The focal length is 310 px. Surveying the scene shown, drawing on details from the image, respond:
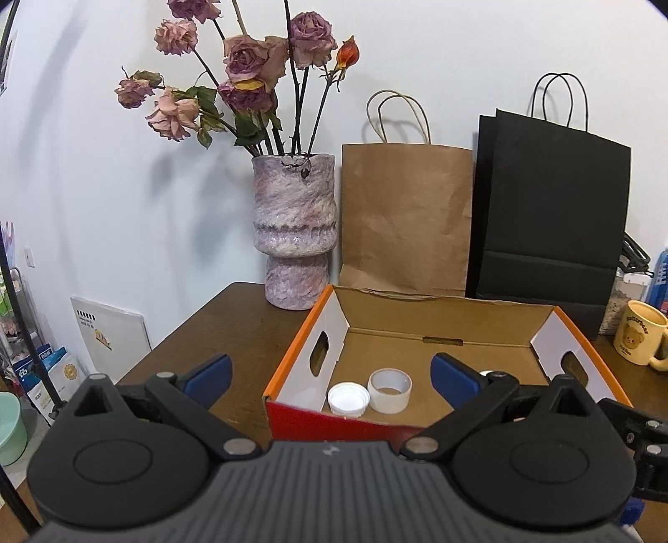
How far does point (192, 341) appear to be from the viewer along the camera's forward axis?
40.2 cm

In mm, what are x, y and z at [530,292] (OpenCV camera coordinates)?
(293, 20, 396)

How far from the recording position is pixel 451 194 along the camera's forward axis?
1.395ft

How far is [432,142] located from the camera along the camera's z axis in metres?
0.458

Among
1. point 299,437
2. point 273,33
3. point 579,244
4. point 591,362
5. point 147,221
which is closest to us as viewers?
point 299,437

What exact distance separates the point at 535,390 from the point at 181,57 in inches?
29.36

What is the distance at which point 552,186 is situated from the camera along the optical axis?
0.342 metres

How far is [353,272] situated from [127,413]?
0.459 meters

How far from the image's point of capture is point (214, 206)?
0.588 meters

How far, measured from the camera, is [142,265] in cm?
69.1

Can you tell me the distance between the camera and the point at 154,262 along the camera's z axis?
678mm

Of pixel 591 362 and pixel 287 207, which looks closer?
pixel 591 362

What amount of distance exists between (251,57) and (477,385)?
1.180ft

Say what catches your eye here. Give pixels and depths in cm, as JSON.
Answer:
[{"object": "open cardboard box", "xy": [434, 326], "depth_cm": 40.8}, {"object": "brown paper bag", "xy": [405, 217], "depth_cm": 45.0}, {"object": "white ribbed cap", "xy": [347, 399], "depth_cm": 29.0}]

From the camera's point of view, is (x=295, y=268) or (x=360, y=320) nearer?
(x=360, y=320)

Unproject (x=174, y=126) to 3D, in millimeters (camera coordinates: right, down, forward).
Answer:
(-197, -190, 319)

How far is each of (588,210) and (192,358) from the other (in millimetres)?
592

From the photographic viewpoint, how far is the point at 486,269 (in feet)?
1.318
